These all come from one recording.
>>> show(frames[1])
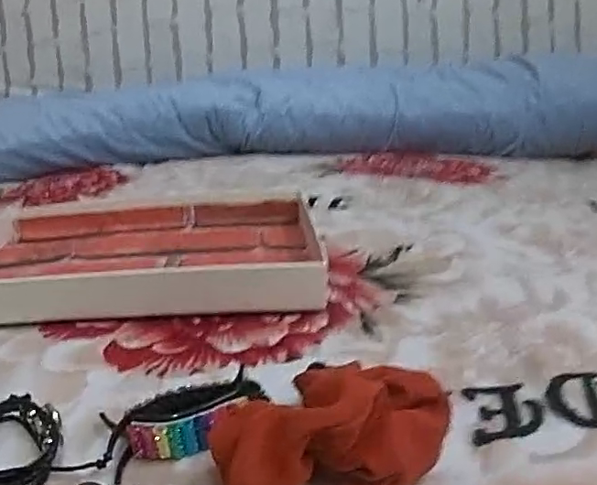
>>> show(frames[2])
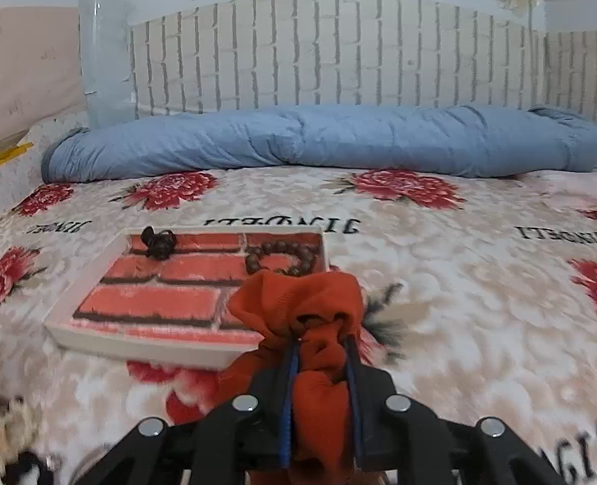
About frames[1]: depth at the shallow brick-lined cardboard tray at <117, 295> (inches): 14.8
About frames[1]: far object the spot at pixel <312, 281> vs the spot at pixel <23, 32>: spot at pixel <23, 32>
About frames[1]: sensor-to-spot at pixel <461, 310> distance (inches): 15.3
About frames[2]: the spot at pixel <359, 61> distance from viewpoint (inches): 41.2
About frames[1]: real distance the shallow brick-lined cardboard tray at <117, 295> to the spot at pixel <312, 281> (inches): 5.3
